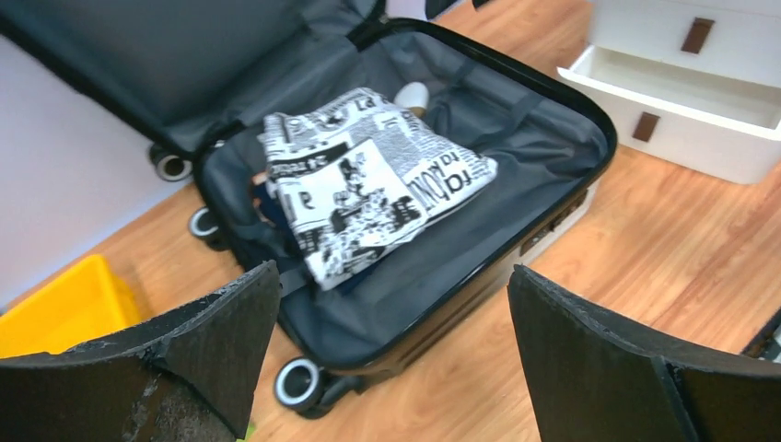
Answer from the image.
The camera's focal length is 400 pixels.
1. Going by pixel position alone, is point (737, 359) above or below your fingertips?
below
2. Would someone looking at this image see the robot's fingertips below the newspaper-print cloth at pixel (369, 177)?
yes
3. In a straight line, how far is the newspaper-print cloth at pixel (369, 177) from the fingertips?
335 millimeters
